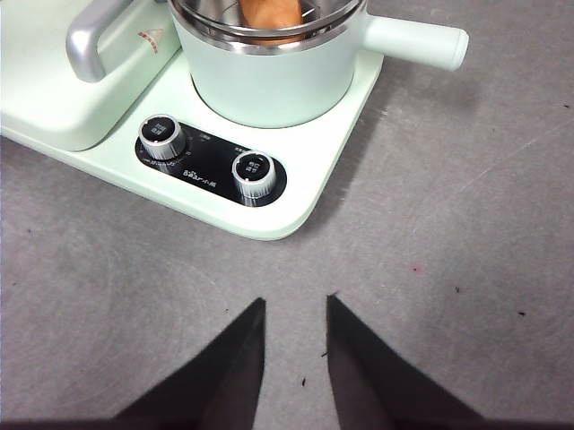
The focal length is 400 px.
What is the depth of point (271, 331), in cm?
32.6
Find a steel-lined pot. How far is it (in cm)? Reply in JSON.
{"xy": [278, 85], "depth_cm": 31.1}
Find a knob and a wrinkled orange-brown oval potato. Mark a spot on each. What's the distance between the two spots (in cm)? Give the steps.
Knob: at (162, 136), depth ≈ 32.4 cm
Wrinkled orange-brown oval potato: at (262, 13), depth ≈ 31.3 cm
Offset across the image ≈ 12.3 cm
Depth offset = 32.4 - 31.3 = 1.1 cm
Straight-line distance = sqrt(offset across the image^2 + depth offset^2) = sqrt(12.3^2 + 1.1^2) = 12.3 cm
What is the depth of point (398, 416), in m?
0.066
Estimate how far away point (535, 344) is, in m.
0.320
